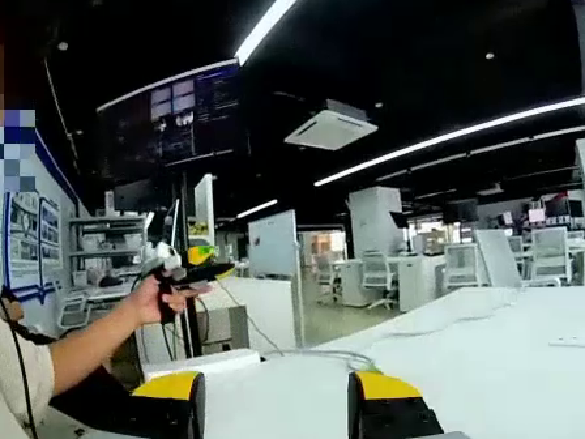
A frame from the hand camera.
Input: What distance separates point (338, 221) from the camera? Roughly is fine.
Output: ~526 cm
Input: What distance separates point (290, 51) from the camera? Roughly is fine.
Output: ~228 cm
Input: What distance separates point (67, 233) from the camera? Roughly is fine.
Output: ~344 cm
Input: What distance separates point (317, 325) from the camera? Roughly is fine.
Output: ~336 cm
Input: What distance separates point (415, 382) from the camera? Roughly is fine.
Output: ~32 cm
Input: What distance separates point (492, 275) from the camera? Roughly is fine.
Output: ~107 cm
